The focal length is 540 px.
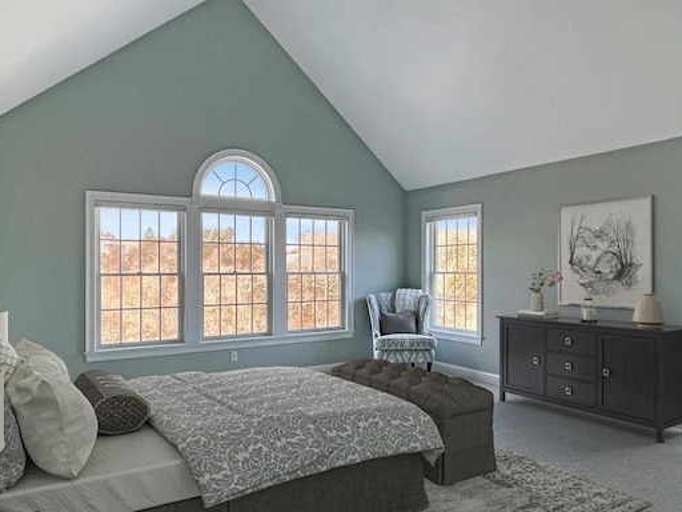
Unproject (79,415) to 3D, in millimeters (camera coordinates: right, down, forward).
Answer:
(-1043, 635, 2199)

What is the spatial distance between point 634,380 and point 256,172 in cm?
442

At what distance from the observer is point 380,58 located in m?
5.89

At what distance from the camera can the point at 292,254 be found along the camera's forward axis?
22.0 feet

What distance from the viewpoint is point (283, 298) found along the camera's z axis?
6513mm

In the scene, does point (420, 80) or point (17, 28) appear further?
point (420, 80)

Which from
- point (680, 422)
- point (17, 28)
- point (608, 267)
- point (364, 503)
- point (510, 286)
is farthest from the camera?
point (510, 286)

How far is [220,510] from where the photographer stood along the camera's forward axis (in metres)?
2.43

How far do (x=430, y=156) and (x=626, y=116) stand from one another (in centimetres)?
243

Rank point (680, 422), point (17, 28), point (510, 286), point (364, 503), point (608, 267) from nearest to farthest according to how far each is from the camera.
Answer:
point (364, 503), point (17, 28), point (680, 422), point (608, 267), point (510, 286)

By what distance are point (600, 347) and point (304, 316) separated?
3.46 meters

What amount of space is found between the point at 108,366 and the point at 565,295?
184 inches

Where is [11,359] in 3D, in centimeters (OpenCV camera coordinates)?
(-144, 45, 242)

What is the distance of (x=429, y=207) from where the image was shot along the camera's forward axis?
7.22m

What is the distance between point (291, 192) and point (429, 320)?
8.36ft

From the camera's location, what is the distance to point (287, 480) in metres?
2.54

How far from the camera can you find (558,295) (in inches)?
220

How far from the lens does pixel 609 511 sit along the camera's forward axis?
296cm

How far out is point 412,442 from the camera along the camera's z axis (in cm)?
294

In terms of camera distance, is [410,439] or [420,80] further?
[420,80]

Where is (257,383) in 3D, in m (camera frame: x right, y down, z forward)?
(-0.53, 0.82, 3.50)

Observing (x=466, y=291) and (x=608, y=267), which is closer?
(x=608, y=267)

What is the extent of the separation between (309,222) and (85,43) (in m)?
3.12
